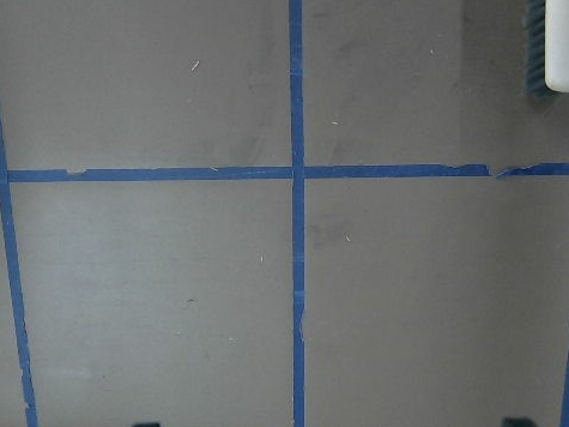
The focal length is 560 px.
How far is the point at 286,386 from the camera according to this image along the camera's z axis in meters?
0.493

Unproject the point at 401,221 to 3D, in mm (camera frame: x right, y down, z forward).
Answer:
(97, 7, 461)

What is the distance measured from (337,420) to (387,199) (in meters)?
0.206

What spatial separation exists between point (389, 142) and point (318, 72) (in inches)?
3.13

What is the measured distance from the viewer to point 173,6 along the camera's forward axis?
43.5 cm

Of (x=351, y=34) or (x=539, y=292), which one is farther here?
(x=539, y=292)

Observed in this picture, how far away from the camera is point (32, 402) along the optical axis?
1.654 feet

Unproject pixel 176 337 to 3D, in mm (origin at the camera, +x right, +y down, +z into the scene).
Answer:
(-95, 109, 488)

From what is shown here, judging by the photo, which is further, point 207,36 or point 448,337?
point 448,337

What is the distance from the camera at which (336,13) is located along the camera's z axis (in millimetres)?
432

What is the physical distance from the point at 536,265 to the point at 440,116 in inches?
5.92

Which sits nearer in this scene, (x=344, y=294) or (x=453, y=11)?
(x=453, y=11)

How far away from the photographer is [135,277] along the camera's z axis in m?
0.478

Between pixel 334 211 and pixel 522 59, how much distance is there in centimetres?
18.7

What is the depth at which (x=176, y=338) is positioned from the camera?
48.8 centimetres

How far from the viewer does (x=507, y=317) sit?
47.4 cm

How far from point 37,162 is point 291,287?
23.5 centimetres

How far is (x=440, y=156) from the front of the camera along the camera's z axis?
0.450m

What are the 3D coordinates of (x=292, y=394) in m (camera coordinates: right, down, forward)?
(0.008, 0.162, 0.495)

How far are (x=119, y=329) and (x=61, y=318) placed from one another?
5.1 centimetres

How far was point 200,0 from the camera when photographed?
1.422 ft
